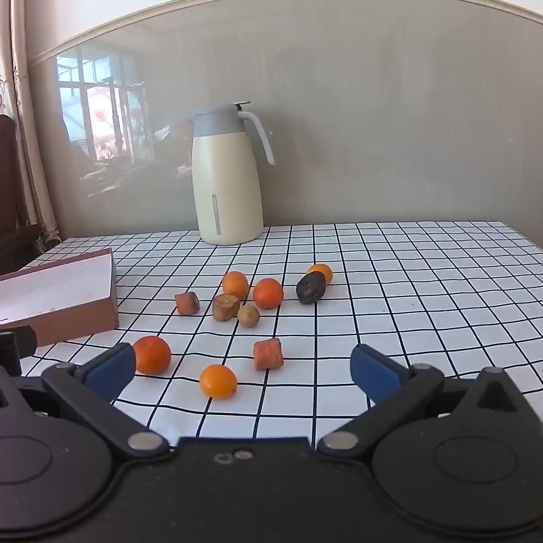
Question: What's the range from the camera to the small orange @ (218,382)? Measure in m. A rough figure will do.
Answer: 0.28 meters

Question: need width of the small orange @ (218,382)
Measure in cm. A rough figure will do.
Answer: 3 centimeters

